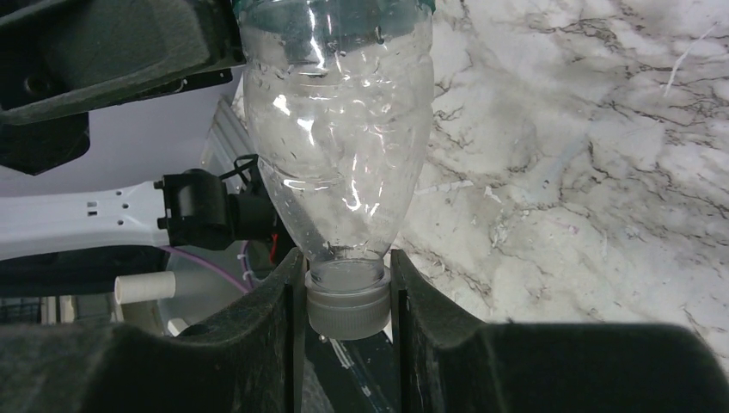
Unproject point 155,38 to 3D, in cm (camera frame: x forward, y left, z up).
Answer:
(8.3, 4.8, 3.9)

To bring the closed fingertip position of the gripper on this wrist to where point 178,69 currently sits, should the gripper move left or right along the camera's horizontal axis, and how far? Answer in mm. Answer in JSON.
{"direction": "left", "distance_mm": 36}

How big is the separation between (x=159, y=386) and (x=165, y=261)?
3.105 ft

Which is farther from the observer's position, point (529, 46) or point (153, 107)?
point (153, 107)

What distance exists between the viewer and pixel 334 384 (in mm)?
422

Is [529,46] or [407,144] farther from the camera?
[529,46]

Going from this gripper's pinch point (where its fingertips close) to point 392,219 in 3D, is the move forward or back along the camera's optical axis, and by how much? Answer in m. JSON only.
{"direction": "back", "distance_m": 0.026}

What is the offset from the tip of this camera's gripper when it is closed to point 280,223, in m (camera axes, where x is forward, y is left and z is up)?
(0.350, 0.109, -0.001)

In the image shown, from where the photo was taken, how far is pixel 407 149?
0.116 metres

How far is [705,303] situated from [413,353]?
0.226 m

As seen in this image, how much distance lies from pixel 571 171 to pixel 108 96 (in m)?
0.263

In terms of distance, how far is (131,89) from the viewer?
0.093 metres

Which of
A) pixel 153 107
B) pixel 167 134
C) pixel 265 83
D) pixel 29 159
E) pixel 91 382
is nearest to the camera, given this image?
pixel 91 382

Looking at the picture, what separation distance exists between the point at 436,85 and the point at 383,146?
25.3 centimetres

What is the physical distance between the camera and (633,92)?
232 mm

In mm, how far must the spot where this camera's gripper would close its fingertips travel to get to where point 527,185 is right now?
183

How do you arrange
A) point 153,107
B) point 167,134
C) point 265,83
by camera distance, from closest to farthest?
point 265,83, point 153,107, point 167,134

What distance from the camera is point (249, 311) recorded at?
0.084 metres

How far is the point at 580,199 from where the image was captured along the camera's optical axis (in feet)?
0.823

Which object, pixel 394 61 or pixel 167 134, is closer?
pixel 394 61

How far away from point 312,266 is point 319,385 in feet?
1.225

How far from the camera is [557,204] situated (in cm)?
26.1

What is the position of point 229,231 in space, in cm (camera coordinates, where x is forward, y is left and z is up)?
(44.4, 16.5, -2.7)

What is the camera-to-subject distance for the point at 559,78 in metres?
0.264

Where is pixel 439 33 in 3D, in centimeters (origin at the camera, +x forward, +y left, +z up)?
(33.9, -6.6, 16.1)

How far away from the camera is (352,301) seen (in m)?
0.115

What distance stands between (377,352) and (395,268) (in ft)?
0.961
